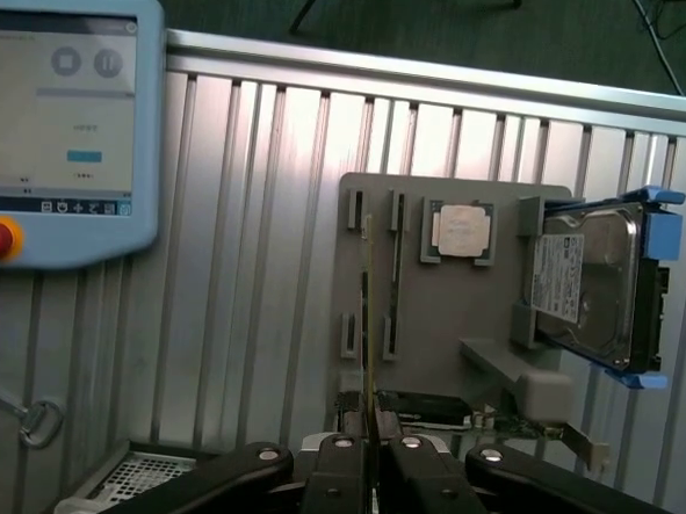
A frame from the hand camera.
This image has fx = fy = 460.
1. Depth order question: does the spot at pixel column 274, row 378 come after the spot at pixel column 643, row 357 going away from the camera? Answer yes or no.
yes
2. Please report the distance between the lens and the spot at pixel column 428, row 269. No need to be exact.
40 cm
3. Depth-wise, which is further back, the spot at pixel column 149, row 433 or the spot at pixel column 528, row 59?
the spot at pixel column 528, row 59
